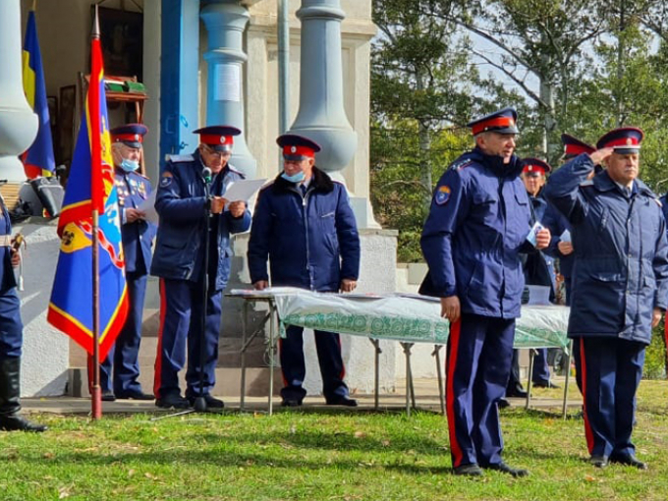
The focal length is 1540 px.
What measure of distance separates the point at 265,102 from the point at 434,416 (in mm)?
6569

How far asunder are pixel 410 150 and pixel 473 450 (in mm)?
30480

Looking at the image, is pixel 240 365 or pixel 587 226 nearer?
pixel 587 226

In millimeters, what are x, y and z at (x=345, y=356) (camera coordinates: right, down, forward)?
(97, 905, 13145)

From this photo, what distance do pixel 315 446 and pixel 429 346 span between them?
6830 mm

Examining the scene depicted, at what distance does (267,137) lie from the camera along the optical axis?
16.8m

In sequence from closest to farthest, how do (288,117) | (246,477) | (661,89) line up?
(246,477), (288,117), (661,89)

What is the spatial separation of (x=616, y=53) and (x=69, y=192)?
91.8 ft

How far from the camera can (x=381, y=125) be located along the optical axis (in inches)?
1521

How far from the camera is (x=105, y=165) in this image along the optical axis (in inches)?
418

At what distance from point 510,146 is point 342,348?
4.71 m

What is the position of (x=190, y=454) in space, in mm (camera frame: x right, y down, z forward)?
(-823, 1166, 8783)

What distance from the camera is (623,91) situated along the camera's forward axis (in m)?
35.8

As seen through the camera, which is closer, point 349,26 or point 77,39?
point 349,26

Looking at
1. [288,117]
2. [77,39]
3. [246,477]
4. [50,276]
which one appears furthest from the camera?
[77,39]

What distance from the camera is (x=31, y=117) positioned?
12600 millimetres

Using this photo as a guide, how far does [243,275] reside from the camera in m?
13.9

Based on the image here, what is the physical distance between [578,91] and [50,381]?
26.2 meters

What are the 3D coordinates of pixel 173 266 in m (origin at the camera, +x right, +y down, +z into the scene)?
(-1.18, 0.12, 11.30)

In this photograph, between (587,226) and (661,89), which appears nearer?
(587,226)

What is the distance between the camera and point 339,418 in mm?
10769

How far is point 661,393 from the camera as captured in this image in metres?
14.4

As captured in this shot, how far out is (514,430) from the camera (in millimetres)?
10432
